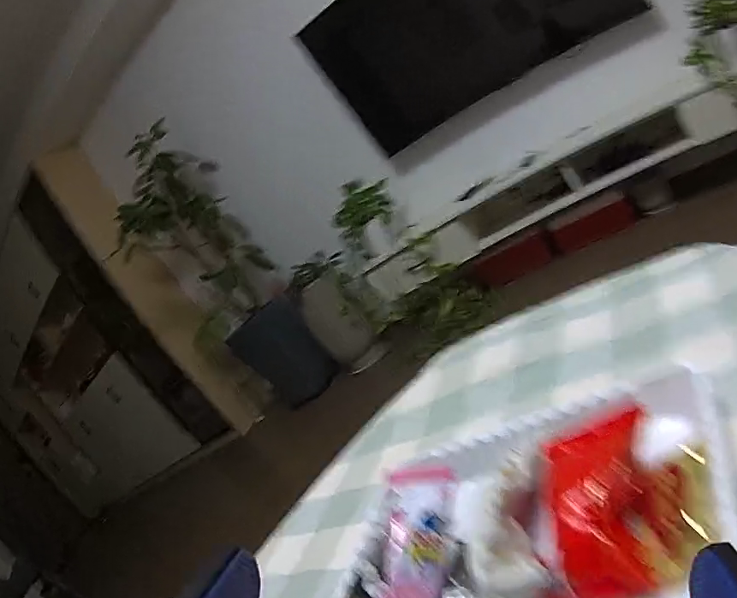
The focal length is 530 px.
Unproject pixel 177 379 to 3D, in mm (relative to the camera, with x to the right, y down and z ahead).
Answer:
(-1247, 467, 3216)

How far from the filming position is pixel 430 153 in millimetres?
2315

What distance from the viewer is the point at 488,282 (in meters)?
2.27

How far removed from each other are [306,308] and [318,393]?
50.1 cm

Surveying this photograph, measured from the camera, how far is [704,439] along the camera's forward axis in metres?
0.23

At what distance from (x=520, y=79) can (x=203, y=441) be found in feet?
9.60

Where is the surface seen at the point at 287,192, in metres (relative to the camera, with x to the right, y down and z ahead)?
(-0.426, -0.553, 2.645)

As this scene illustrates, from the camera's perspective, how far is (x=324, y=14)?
2.16 metres

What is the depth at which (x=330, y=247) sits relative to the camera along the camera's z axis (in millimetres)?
2673

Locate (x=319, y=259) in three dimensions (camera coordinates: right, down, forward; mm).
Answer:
(-251, -204, 2680)

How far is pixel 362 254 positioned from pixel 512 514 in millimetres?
2201

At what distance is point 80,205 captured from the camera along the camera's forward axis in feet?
9.72

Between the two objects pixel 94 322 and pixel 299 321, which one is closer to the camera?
pixel 299 321

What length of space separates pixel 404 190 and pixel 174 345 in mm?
1685

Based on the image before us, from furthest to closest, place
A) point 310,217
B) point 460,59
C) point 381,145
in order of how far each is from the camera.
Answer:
point 310,217, point 381,145, point 460,59

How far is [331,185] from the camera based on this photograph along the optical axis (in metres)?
2.55

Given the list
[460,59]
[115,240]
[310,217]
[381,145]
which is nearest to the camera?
[460,59]

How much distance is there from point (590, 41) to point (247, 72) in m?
1.60

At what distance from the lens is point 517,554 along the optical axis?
241 millimetres

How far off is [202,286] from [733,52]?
2.77 metres

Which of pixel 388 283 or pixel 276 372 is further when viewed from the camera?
pixel 276 372

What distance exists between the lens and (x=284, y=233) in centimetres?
273.9

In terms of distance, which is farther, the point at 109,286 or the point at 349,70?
the point at 109,286
